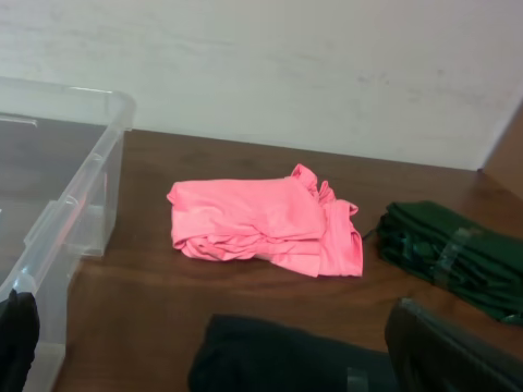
The green garment at (501,271) is placed, relative to the dark cloth at (259,355), to the right in this shot.
In image terms, the vertical direction the green garment at (501,271) must move to reach the dark cloth at (259,355) is down.
